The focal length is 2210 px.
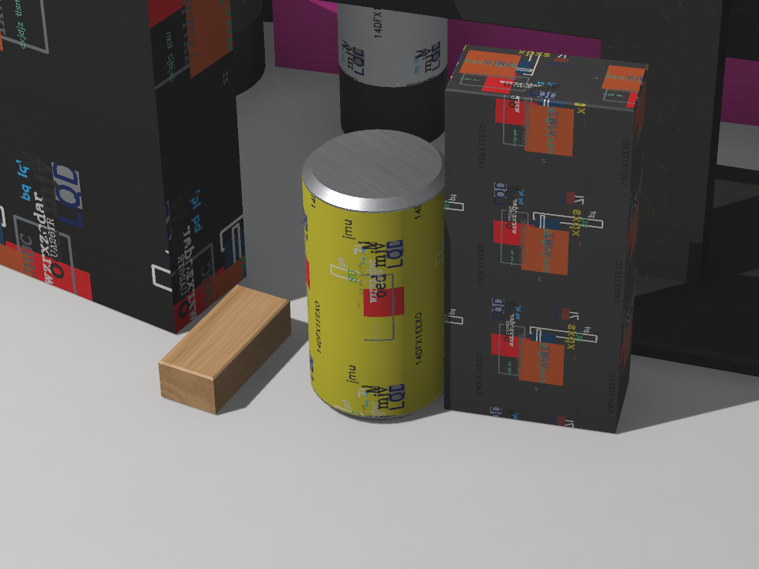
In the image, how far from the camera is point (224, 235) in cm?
108.9

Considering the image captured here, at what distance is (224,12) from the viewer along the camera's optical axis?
3.371ft

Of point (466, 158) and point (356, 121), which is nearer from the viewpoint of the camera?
point (466, 158)

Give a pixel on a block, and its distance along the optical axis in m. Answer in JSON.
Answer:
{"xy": [224, 348], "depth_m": 1.033}

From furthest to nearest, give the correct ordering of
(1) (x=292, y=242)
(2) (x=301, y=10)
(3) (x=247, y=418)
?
(2) (x=301, y=10)
(1) (x=292, y=242)
(3) (x=247, y=418)

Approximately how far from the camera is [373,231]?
3.141 ft

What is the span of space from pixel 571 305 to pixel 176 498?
0.195 m

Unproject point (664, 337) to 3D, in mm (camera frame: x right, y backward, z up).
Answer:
(136, -1055, -25)

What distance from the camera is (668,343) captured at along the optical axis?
3.449 ft

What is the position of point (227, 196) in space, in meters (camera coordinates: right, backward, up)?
(-0.074, -1.079, 0.043)

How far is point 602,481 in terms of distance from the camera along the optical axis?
38.74 inches

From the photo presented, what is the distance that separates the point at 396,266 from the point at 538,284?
0.063m

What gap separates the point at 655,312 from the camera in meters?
1.072

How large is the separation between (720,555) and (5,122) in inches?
15.82

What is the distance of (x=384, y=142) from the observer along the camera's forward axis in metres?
0.990

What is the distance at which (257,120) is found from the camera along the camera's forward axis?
4.088 ft

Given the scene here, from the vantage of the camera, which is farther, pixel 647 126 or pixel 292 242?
pixel 292 242

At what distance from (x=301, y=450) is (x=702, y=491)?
0.595 ft
